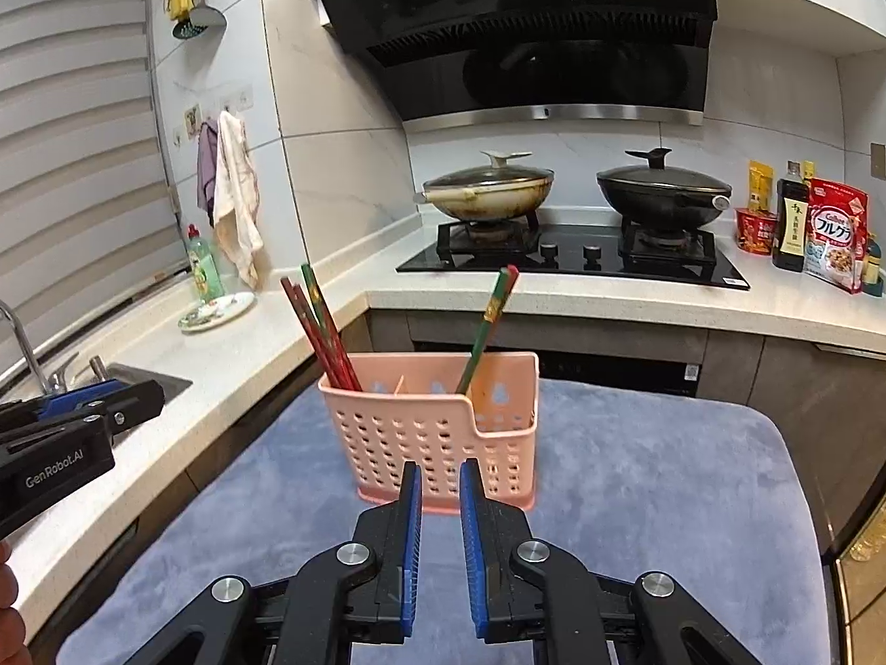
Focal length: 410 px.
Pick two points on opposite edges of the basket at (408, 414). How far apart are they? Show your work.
Actual size ~ 15.6 cm
Edges: (428, 353), (429, 511)
Apparent size = sqrt((429 - 428)**2 + (511 - 353)**2) = 158 px
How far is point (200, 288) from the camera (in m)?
0.95
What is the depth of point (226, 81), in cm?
65.7
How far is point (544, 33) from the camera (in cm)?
69.2
